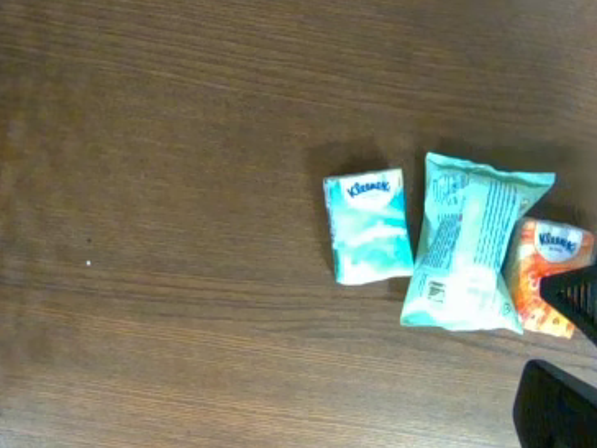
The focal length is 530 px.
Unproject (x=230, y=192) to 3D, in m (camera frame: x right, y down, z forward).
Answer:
(-0.050, -0.023, 0.387)

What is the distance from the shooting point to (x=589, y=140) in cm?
41.1

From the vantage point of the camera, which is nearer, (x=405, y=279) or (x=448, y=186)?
(x=448, y=186)

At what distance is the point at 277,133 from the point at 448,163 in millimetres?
122

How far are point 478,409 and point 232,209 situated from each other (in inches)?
9.32

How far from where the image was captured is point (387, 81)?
1.295 ft

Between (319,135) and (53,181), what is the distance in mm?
197

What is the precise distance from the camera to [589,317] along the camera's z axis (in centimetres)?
33.7

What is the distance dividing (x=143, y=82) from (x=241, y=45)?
0.252 feet

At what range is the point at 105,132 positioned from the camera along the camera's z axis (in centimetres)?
37.6

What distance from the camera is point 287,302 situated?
394 mm

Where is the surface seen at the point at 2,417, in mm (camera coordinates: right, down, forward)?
(-217, 142, 377)

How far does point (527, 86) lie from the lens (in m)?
0.405

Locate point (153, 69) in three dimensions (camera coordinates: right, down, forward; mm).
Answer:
(-106, -112, 378)

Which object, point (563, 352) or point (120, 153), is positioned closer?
point (120, 153)

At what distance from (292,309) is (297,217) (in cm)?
6.8

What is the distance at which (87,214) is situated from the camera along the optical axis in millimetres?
377

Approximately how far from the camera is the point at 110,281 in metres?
0.381

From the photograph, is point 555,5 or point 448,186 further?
point 555,5

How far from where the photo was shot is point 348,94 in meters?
0.392

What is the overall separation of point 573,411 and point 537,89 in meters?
0.372
